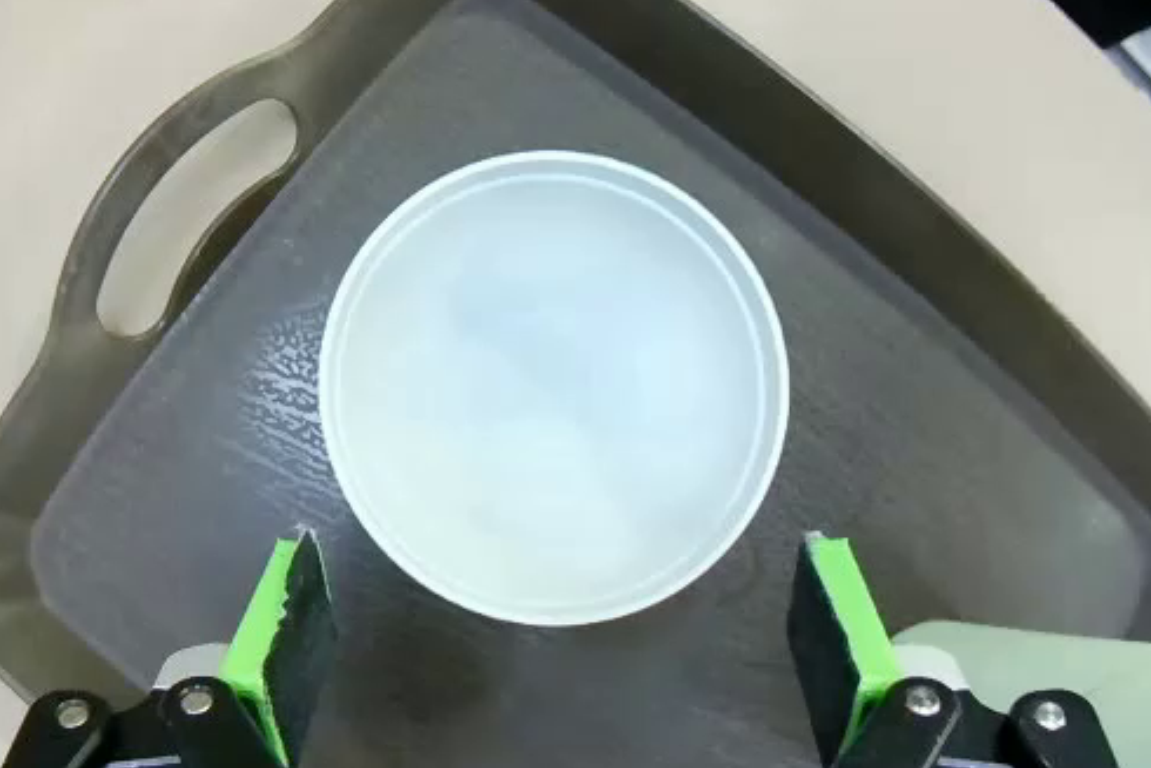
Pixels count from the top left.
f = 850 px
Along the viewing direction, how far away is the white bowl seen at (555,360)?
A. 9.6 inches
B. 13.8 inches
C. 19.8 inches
A. 9.6 inches
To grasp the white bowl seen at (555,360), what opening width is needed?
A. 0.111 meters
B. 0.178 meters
A. 0.111 meters
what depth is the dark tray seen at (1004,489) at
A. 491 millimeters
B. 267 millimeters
B. 267 millimeters
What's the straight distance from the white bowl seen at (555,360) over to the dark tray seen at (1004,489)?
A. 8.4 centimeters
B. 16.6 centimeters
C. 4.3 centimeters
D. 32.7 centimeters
B. 16.6 centimeters
